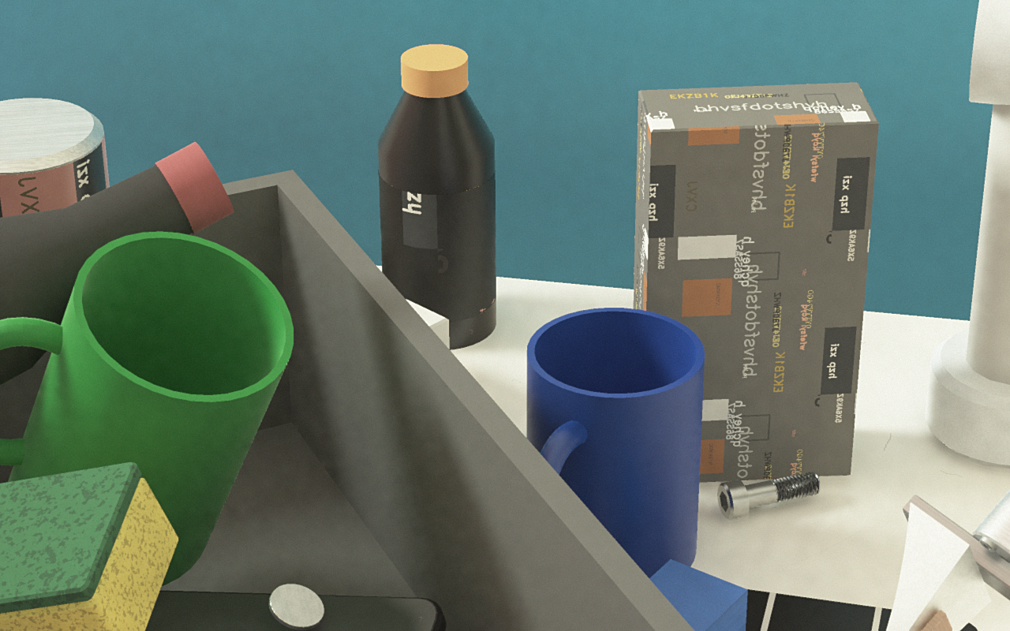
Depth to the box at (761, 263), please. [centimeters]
93.6cm
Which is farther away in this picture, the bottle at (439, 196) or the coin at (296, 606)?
the bottle
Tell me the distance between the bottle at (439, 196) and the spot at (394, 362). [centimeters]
18.4cm
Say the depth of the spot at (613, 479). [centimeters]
89.0cm
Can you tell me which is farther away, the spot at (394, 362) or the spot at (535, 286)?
the spot at (535, 286)
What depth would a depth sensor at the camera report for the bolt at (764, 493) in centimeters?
96.1cm
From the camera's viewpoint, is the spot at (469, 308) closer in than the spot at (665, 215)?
no
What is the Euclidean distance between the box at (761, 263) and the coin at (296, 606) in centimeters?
24.3cm
